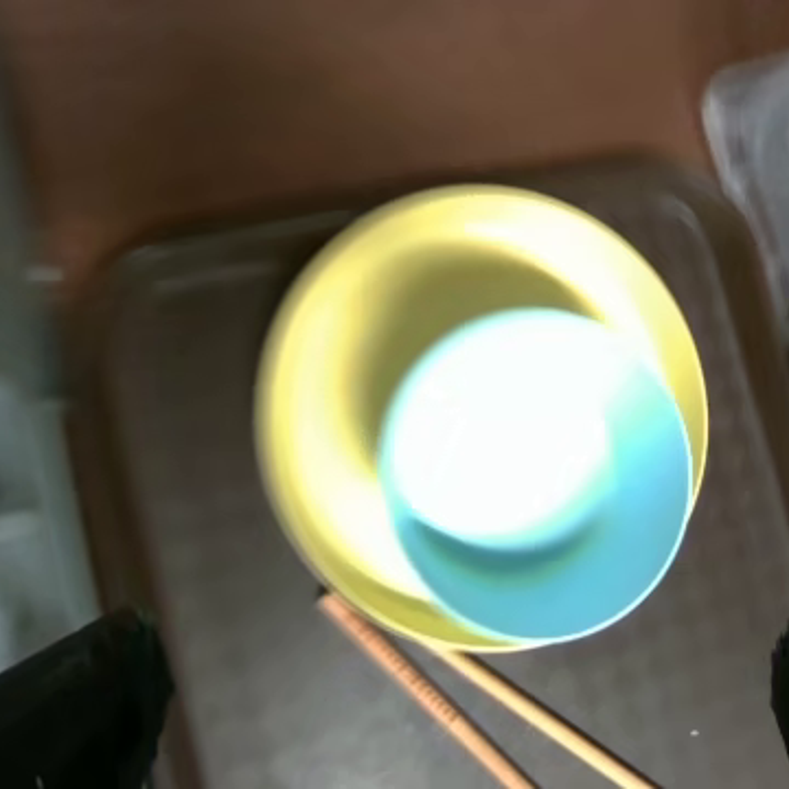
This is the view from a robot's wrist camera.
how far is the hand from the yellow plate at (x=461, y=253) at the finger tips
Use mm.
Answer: around 229 mm
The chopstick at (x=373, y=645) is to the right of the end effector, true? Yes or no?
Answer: no
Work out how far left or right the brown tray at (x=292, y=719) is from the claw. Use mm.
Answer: 68 mm left
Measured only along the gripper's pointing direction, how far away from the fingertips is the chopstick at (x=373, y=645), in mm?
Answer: around 139 mm
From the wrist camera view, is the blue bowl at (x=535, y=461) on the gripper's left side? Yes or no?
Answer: no
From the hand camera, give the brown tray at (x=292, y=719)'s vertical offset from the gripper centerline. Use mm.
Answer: 162 mm down
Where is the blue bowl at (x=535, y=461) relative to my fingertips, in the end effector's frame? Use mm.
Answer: 28 mm right, 88 mm down, 192 mm forward
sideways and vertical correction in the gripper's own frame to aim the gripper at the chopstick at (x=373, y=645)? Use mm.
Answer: 38 mm left, 142 mm down
